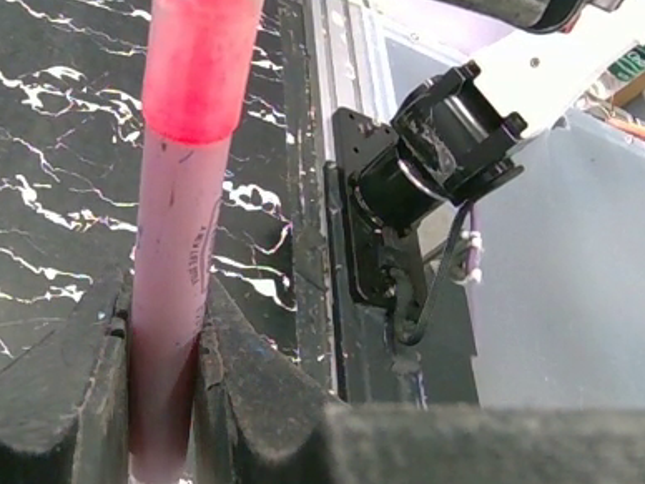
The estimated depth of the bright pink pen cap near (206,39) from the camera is 7.5 cm.
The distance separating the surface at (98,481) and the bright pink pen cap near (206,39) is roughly 4.8 cm.
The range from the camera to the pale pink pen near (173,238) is 9.3 cm.
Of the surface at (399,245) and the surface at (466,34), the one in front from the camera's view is the surface at (399,245).
